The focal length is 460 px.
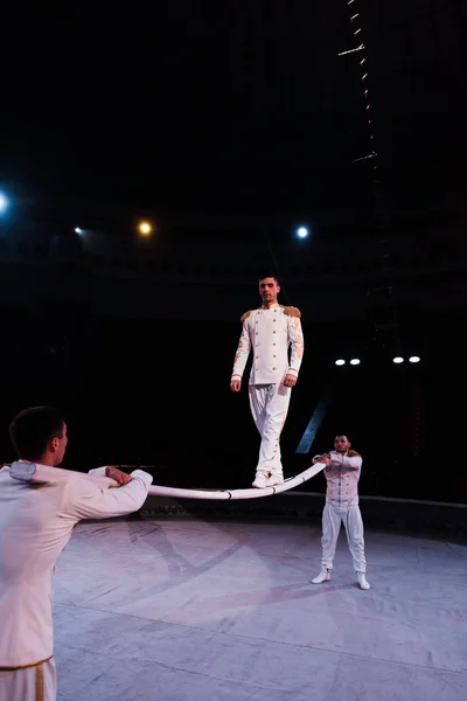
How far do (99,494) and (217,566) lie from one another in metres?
6.78

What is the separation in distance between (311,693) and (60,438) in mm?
3491

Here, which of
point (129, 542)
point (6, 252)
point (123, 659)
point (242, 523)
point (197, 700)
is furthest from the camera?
point (6, 252)

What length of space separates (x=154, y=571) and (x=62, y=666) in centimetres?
340

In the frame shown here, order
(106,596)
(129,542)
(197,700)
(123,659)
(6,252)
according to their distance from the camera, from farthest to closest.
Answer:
(6,252), (129,542), (106,596), (123,659), (197,700)

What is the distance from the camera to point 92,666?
15.1ft

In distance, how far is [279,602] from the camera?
6473 millimetres

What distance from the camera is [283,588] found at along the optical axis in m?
7.10

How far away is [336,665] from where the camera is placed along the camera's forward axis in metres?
4.62

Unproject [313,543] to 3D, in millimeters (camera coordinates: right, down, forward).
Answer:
(1688, 4077, 9781)

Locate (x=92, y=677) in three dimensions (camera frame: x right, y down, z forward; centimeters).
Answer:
(-133, 308, 438)

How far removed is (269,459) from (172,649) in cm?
228

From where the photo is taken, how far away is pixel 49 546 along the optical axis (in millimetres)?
2254

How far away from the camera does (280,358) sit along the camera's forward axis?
209 inches

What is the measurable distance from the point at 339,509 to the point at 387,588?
130cm

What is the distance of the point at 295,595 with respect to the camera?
678 centimetres

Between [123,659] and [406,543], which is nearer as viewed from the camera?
[123,659]

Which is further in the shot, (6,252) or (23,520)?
(6,252)

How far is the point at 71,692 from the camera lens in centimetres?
410

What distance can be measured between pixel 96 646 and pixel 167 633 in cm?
82

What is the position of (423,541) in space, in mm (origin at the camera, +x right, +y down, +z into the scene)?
(4112, 4137, 10047)

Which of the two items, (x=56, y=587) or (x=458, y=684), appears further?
(x=56, y=587)

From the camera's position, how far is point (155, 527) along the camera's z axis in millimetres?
11188
